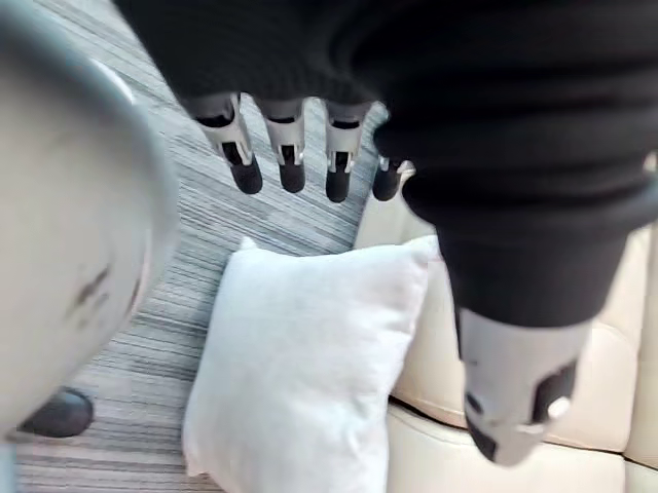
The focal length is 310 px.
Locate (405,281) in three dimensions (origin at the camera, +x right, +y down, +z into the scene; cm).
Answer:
(7.9, 2.8, 35.3)

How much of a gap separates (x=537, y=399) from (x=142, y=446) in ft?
2.10

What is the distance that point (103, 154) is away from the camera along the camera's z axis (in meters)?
0.13

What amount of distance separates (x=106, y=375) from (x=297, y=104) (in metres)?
0.57

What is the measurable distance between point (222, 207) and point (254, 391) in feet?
1.19

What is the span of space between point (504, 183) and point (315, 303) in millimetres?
337

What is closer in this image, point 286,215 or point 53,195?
point 53,195

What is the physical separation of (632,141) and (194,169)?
639 mm

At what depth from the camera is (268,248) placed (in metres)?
0.65

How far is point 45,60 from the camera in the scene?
109 mm

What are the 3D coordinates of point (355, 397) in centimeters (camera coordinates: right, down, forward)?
(2.0, 14.9, 33.0)

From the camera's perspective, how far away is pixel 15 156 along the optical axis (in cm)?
10.4

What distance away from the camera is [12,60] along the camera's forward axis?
0.10m

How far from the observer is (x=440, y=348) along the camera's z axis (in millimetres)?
380

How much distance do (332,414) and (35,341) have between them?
26.6 cm

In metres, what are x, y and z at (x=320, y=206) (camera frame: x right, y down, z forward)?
(-0.037, -0.116, 0.707)

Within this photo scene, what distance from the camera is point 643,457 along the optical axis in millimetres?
596

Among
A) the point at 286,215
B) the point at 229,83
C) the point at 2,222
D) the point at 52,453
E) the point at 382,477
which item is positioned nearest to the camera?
the point at 229,83

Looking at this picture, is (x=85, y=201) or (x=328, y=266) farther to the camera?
(x=328, y=266)

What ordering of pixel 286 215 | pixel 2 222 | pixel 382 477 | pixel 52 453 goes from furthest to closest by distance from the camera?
pixel 286 215 → pixel 52 453 → pixel 382 477 → pixel 2 222

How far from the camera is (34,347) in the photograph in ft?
0.43

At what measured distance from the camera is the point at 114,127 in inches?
5.35
